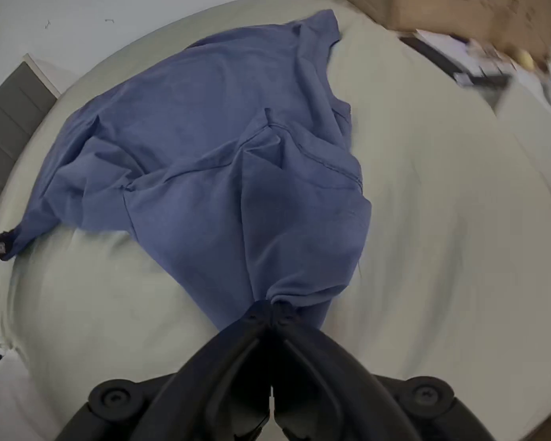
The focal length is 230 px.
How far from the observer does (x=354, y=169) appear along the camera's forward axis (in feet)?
0.548

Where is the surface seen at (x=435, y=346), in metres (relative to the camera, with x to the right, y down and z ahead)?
(0.102, 0.082, 0.106)

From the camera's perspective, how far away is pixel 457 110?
17.7 cm

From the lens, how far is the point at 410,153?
6.55 inches

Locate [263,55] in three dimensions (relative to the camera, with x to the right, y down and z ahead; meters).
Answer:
(-0.015, -0.216, 0.244)

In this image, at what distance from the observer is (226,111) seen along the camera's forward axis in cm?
22.6

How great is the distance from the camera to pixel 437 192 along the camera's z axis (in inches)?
5.82

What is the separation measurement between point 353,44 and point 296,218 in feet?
0.999

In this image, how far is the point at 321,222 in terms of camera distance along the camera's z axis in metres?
0.148

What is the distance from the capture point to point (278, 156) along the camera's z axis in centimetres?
18.1

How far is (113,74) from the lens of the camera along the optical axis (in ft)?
1.490

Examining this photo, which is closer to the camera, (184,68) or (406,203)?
(406,203)

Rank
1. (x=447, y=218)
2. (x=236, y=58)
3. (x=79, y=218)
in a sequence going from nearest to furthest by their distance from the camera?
(x=447, y=218) → (x=79, y=218) → (x=236, y=58)

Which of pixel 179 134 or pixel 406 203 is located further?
pixel 179 134

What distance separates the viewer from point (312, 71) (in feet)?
0.727

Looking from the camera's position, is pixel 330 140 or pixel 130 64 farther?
pixel 130 64

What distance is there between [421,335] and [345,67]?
28.9 centimetres

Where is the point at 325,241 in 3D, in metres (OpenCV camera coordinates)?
(0.031, 0.013, 0.139)

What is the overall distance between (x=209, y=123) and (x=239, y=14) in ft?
1.609

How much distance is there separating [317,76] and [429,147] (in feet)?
0.478

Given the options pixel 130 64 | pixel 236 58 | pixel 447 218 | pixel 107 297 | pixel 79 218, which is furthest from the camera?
pixel 130 64

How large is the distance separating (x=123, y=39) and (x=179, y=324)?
3.945 feet

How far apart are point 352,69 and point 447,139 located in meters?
0.143
